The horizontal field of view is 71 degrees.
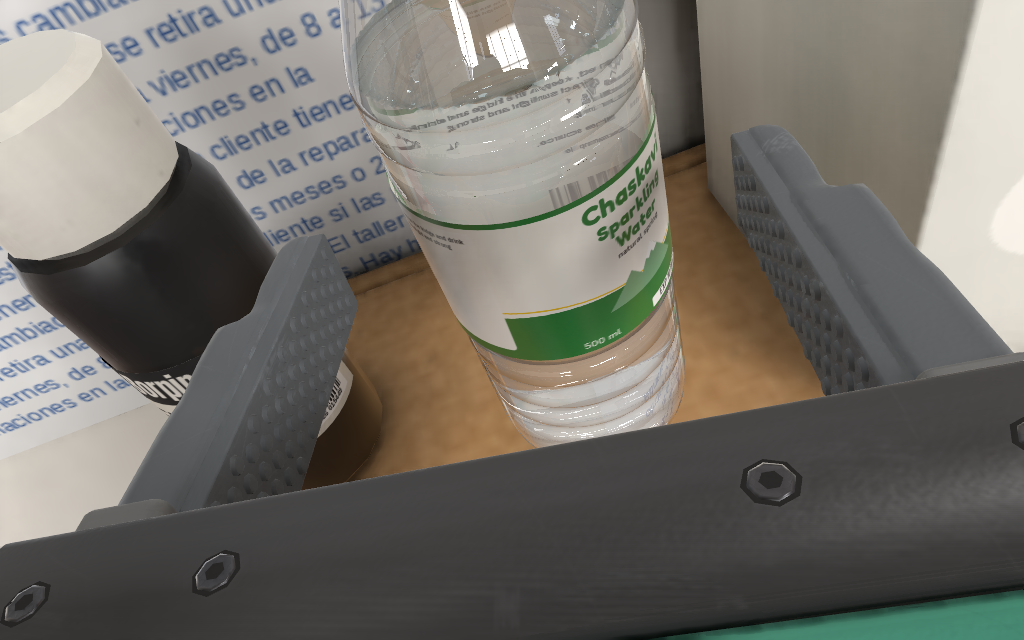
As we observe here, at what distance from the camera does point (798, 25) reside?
0.178m

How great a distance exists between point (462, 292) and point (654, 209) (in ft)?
0.164

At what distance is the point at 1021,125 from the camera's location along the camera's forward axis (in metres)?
0.143

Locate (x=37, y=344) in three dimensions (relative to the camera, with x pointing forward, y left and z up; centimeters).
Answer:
(31.0, 20.7, -1.1)

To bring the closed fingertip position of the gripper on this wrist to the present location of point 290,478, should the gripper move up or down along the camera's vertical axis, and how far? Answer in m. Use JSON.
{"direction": "down", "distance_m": 0.046}

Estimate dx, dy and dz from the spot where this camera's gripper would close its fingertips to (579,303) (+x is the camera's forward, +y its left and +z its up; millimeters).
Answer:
(17, -12, -16)

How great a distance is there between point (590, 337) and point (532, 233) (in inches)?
1.56

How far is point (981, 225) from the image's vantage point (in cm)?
16.4

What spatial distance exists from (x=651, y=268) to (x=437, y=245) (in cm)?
5.3

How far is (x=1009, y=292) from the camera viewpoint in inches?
7.39

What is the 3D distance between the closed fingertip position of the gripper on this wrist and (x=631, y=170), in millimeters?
25

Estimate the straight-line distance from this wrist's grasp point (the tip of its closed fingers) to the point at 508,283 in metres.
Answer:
0.017

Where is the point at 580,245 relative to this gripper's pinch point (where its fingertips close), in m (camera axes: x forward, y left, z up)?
(0.004, -0.011, -0.004)

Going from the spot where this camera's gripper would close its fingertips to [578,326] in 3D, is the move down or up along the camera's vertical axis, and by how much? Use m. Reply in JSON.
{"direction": "down", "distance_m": 0.022}

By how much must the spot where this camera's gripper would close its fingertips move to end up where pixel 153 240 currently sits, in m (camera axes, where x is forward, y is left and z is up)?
(0.017, 0.088, -0.001)

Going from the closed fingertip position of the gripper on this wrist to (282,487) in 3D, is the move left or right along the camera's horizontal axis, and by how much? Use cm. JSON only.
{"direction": "left", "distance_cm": 4.0}

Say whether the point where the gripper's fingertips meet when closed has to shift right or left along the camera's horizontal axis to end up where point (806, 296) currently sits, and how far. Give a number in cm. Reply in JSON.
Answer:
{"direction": "right", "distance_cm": 4.0}

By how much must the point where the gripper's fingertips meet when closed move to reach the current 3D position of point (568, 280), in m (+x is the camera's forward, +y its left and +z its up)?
(0.011, -0.009, -0.011)

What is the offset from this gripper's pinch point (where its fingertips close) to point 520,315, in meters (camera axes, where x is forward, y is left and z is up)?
(0.020, 0.002, -0.019)

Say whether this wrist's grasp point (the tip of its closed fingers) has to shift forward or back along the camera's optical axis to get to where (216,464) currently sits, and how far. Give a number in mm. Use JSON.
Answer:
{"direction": "back", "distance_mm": 51}
